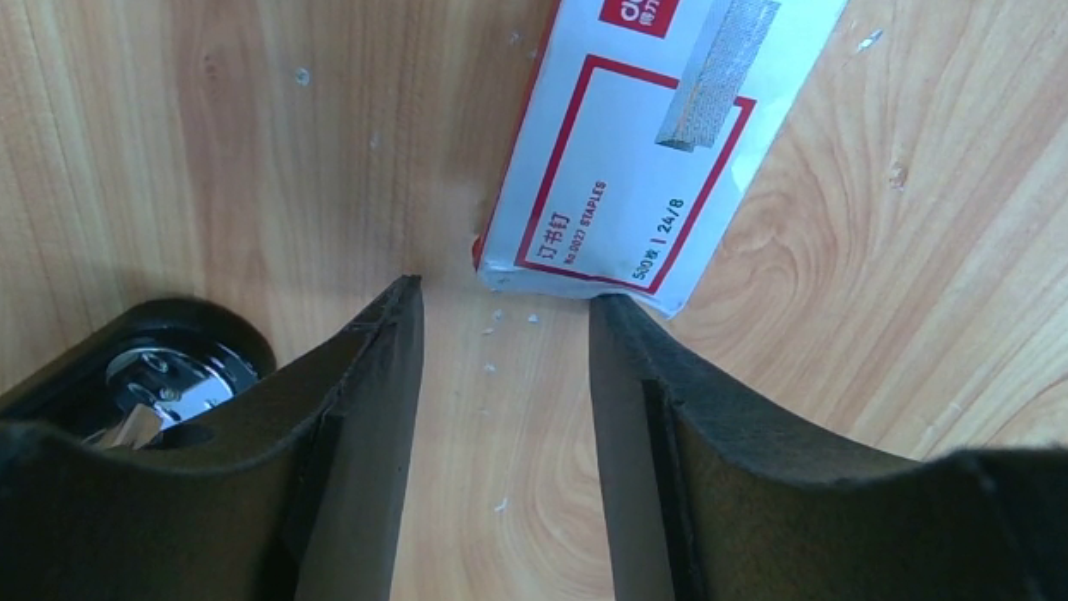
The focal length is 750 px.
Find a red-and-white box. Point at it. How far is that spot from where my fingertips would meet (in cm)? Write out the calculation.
Where the fingertips would meet: at (504, 293), depth: about 14.9 cm
Red-and-white box: at (692, 23), depth: about 10.4 cm
Forward = object depth - fingertip depth = 10.4 - 14.9 = -4.5 cm
Right of the fingertips: about 2.7 cm
Down from the fingertips: about -4.3 cm
Straight-line distance = sqrt(forward^2 + right^2 + down^2) = sqrt((-4.5)^2 + 2.7^2 + (-4.3)^2) = 6.8 cm
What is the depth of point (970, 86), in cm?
12.0
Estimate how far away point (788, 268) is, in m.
0.144
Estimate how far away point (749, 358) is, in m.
0.158
